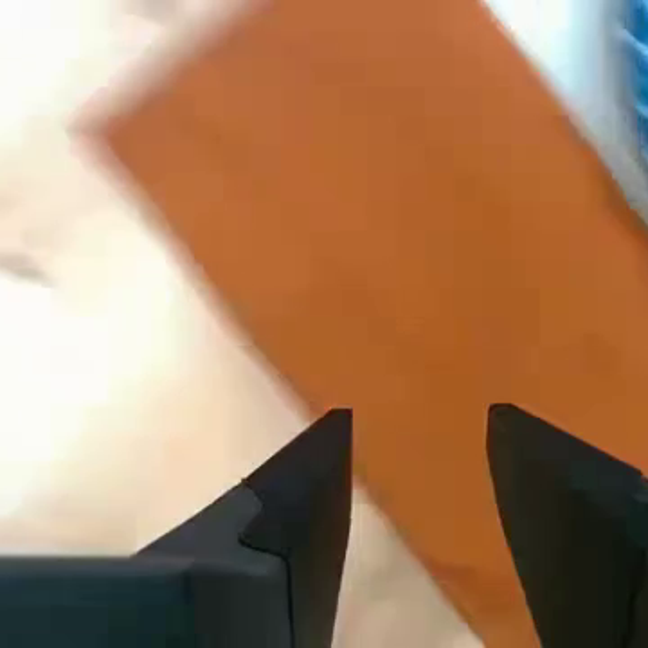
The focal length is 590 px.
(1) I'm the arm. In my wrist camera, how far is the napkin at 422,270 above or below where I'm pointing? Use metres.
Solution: up by 0.010
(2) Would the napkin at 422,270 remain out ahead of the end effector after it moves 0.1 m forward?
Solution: No
